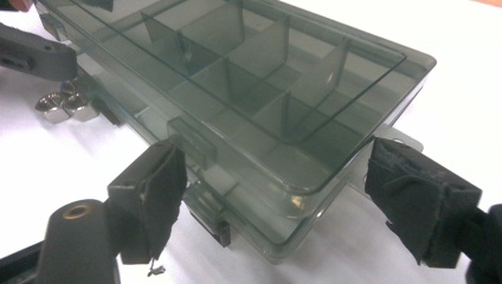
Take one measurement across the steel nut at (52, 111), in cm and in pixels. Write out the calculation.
Actual size ≈ 2.2 cm
Edges: (48, 95), (56, 122)
Size in pixels = √((56 - 48)² + (122 - 95)²) = 28 px
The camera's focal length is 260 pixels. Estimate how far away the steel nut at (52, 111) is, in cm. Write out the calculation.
Depth = focal length × actual size / size in pixels = 260 × 2.2 / 28 = 20.4 cm
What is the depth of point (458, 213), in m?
0.064
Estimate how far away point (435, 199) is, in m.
0.065
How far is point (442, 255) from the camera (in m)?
0.068
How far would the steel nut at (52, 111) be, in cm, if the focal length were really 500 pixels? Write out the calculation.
Depth = focal length × actual size / size in pixels = 500 × 2.2 / 28 = 39.3 cm
